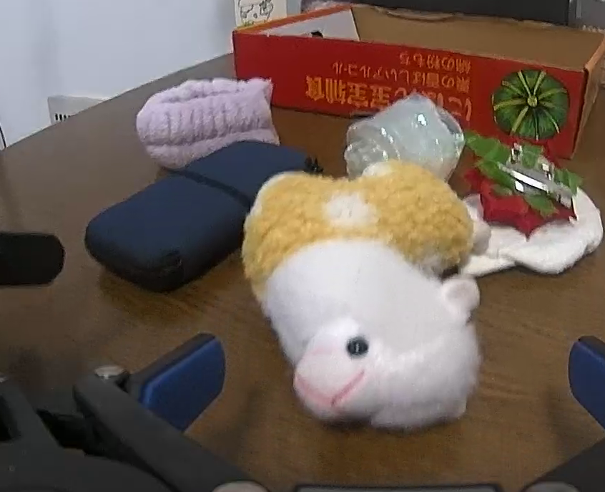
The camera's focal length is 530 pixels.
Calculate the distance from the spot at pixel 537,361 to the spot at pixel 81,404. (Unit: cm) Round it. 17 cm
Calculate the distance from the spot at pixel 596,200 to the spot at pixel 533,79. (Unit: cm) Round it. 10 cm
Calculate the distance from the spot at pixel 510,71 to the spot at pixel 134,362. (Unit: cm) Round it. 31 cm
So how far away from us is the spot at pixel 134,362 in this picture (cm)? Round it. 22 cm
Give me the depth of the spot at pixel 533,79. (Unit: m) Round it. 0.34 m
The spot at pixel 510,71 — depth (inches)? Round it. 14 in
